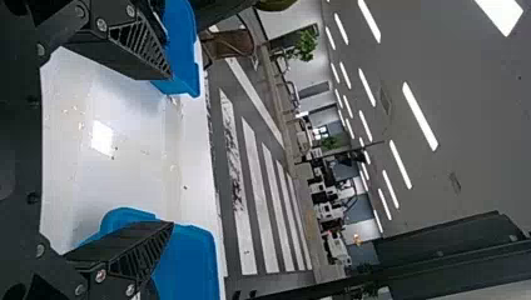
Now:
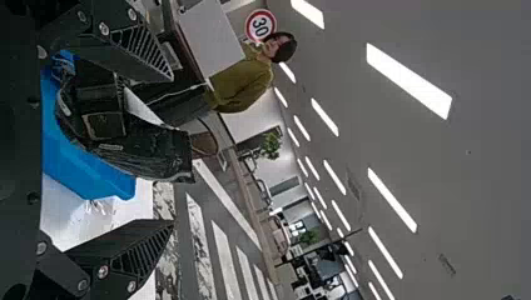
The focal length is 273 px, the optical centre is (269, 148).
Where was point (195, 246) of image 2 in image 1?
[227, 138]
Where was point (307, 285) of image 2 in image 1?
[321, 183]
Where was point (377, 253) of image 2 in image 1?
[393, 164]
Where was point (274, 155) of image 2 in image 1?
[308, 57]
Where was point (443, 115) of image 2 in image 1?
[506, 31]
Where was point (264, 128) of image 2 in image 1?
[301, 25]
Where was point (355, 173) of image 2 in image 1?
[389, 85]
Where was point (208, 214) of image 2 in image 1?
[239, 111]
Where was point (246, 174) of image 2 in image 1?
[276, 75]
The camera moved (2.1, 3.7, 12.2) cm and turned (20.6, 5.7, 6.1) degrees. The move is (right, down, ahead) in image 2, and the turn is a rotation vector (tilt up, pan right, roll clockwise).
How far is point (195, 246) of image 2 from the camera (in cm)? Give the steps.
Same point in image 1: (227, 138)
Lens distortion: small
Without the rotation = (227, 138) rotated by (-20.6, -5.7, -6.1) degrees = (200, 247)
Disparity in x = 200 - 195 = 5 px, too small to triangulate
Depth ≈ 288.5 cm
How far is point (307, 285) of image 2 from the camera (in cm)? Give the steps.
Same point in image 1: (321, 183)
Lens distortion: small
Without the rotation = (321, 183) rotated by (-20.6, -5.7, -6.1) degrees = (307, 286)
Disparity in y = 286 - 285 = 1 px, too small to triangulate
Depth ≈ 888.8 cm
